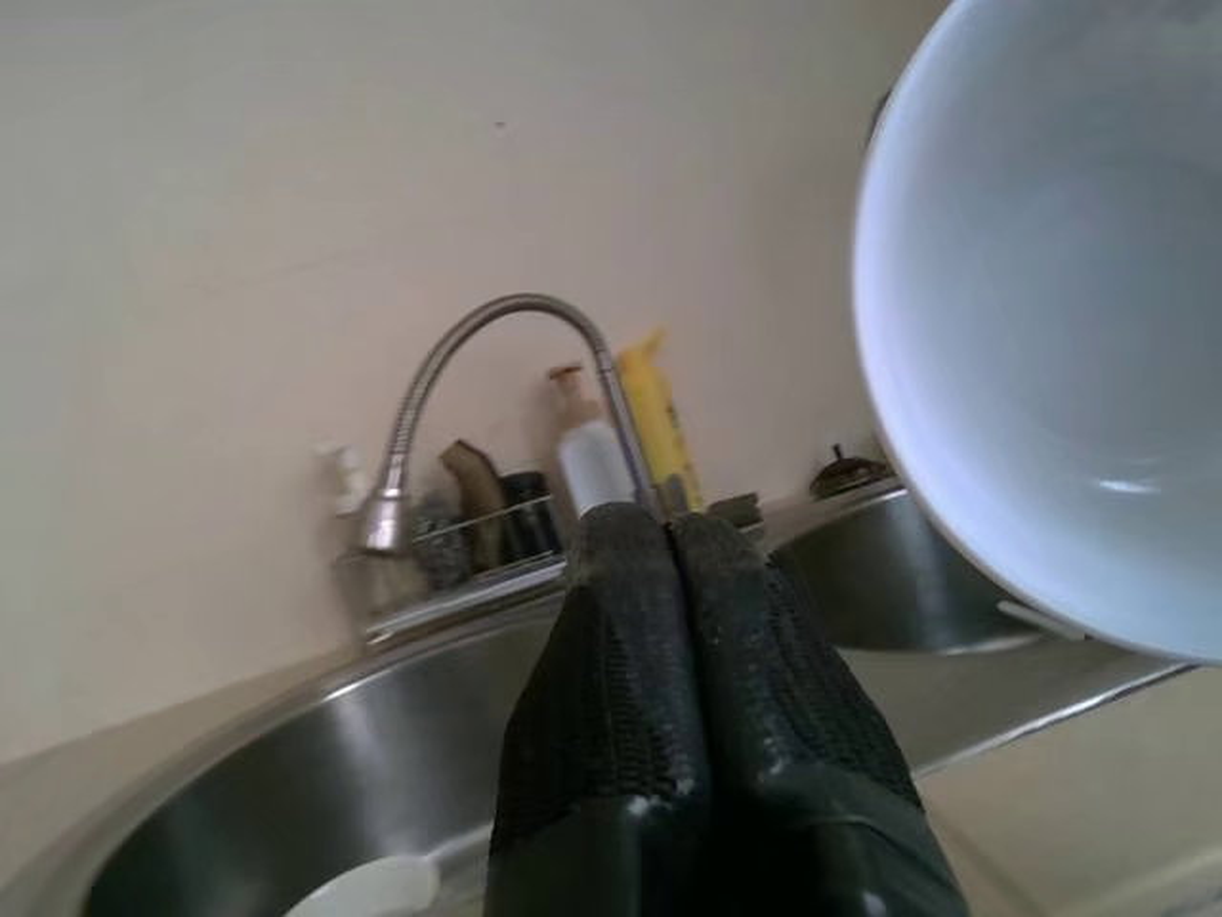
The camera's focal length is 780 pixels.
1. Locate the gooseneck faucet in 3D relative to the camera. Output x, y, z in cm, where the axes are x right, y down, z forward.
(-13.9, 4.6, 46.3)
